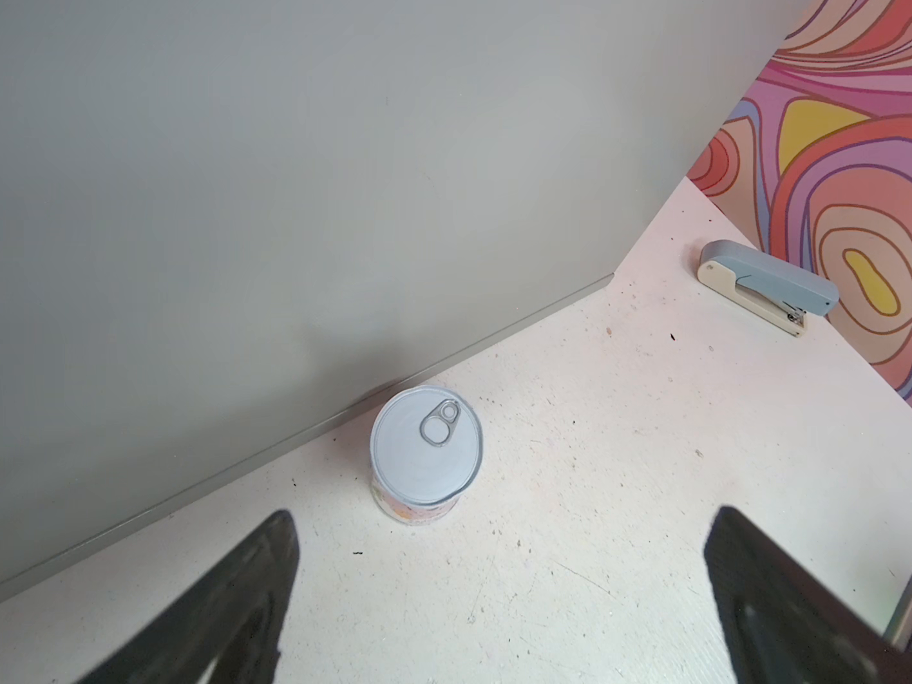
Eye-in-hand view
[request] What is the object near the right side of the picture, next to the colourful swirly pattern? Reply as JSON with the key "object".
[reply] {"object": "stapler"}
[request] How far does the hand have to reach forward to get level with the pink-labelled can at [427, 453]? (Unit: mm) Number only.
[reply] 148
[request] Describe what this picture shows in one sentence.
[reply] A small can with a ring-pull lid stands on a scuffed white surface beside a plain grey panel, with a blue-grey and cream stapler farther back near a colourful swirly pattern, and blurry dark gripper fingers at the bottom edge.
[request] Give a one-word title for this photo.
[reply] Can
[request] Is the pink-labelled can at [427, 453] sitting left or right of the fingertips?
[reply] left
